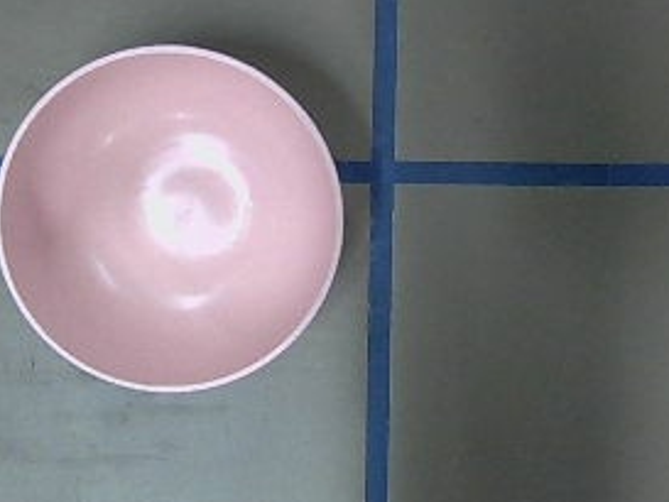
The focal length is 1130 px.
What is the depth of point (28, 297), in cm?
44.5
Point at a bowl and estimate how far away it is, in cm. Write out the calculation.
Pixel: (167, 219)
Opposite edges: (167, 47), (167, 390)
Size in the image = 390 - 47 = 343 px
Real size ~ 13.4 cm
Depth = focal length * real size / size in the image = 1130 * 13.4 / 343 = 44.1 cm
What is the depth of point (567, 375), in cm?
49.8
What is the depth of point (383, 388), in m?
0.499
